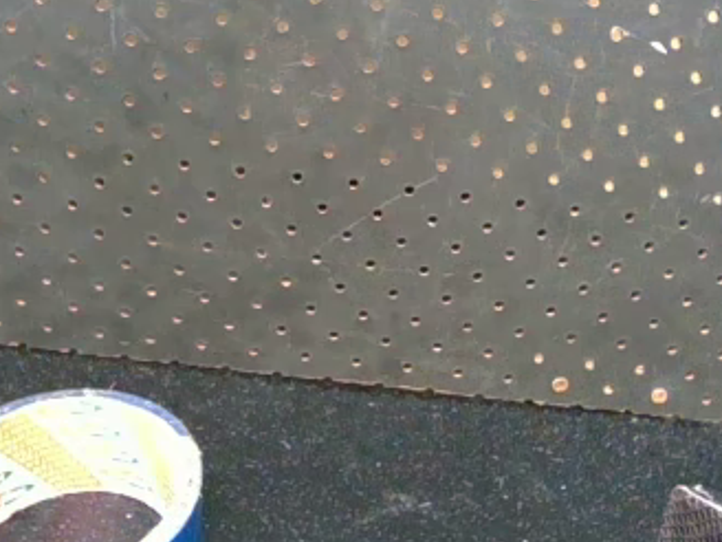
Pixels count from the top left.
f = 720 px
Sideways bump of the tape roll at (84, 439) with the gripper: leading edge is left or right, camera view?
Left
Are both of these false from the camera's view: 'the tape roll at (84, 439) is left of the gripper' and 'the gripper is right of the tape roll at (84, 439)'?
No
